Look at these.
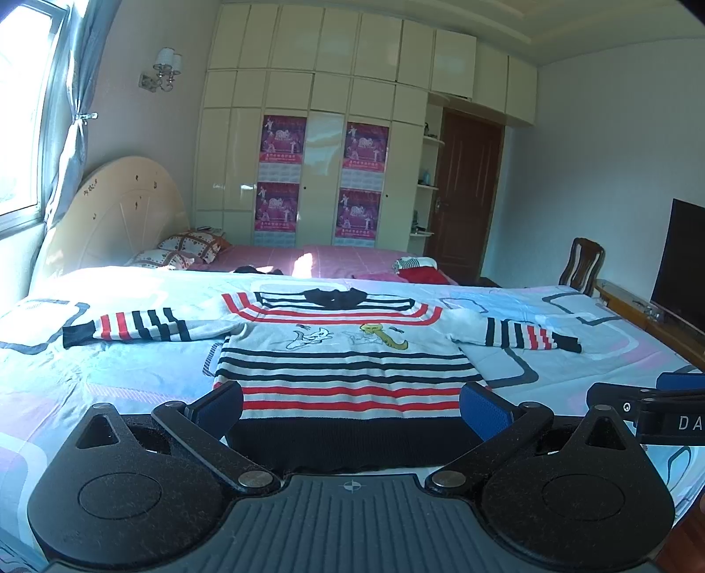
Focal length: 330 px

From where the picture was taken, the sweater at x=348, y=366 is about 1.8 ft away.
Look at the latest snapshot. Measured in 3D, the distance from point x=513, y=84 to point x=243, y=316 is 11.7 ft.
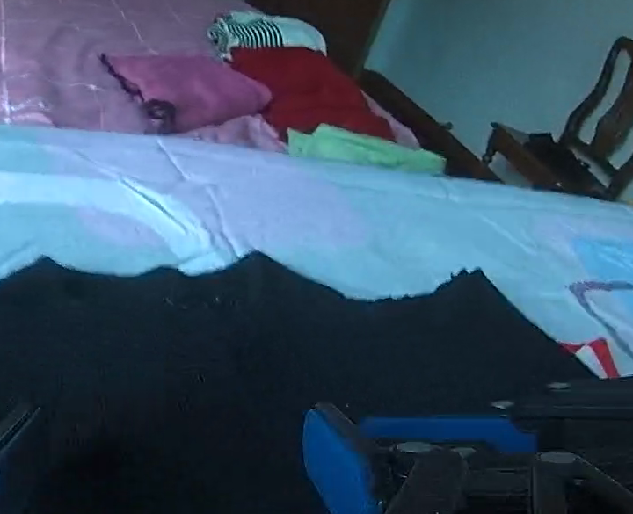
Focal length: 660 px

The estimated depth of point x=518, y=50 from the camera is 9.1 ft.
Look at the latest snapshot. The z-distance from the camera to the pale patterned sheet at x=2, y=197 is 0.8 ft.
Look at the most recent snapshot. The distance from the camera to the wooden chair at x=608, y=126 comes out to 7.6 ft.
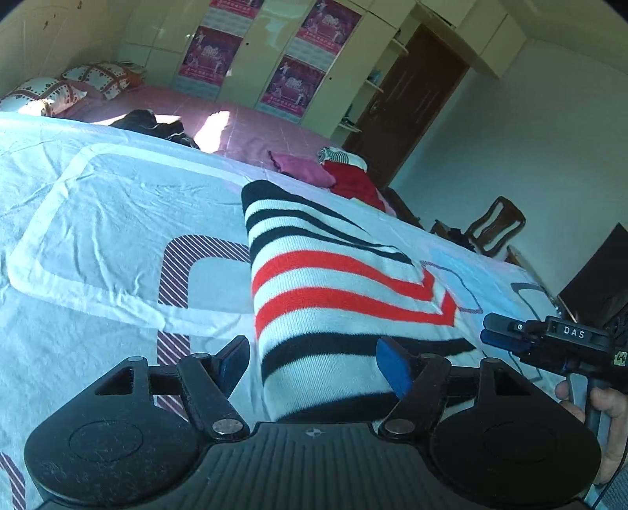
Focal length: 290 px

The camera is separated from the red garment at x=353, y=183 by 4.4 ft.
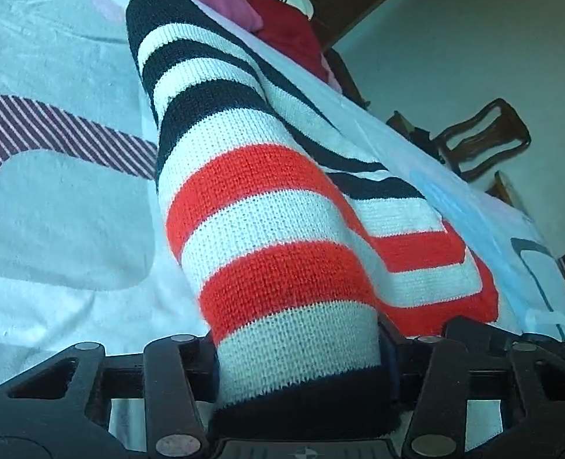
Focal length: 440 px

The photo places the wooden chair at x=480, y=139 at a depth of 7.4 ft.
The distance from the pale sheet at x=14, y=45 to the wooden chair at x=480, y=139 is 8.1 ft.
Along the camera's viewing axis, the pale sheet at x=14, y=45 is 0.6 ft out.
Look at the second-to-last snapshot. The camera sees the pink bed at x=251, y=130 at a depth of 4.4 ft.
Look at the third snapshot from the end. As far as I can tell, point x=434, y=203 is 1.4 ft from the camera.
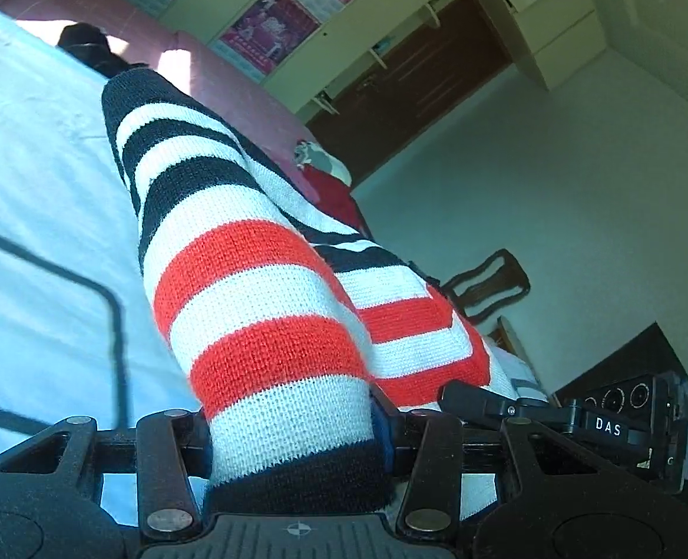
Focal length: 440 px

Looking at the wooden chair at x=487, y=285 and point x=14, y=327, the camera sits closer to point x=14, y=327.
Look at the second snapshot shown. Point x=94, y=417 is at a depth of 0.6 ft.
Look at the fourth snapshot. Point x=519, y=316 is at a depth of 1.8 ft.
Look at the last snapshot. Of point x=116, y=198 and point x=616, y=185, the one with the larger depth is point x=616, y=185.
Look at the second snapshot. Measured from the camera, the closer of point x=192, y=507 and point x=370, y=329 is point x=192, y=507.
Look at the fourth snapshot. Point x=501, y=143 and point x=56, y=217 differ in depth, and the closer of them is point x=56, y=217.
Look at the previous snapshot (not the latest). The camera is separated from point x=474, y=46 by 8.2 ft.
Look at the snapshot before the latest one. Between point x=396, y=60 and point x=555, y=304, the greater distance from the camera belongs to point x=396, y=60.
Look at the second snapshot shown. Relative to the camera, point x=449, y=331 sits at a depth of 0.9 ft.
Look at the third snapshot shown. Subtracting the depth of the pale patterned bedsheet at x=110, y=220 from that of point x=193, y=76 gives 5.2 ft.
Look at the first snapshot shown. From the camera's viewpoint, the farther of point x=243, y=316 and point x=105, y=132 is point x=105, y=132.
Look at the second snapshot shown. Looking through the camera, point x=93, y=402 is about 0.6 ft away.
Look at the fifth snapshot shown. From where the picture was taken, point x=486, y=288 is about 8.9 ft away.
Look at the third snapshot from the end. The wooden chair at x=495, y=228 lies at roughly 6.9 ft from the camera.
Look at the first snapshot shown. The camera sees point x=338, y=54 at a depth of 7.6 ft.
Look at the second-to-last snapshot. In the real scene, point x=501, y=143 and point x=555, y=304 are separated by 5.8 ft, point to point.
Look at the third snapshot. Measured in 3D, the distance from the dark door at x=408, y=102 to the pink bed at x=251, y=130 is 7.5 ft.
